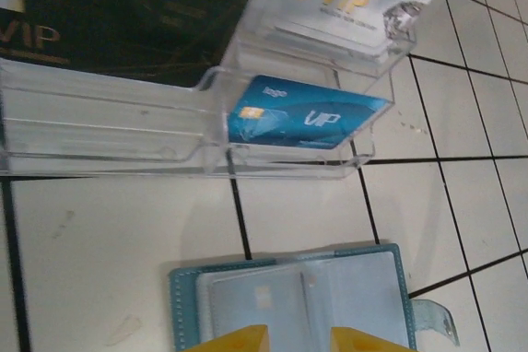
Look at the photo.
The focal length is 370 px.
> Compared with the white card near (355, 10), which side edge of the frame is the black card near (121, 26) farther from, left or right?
right
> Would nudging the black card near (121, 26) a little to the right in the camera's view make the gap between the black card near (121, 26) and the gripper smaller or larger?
smaller
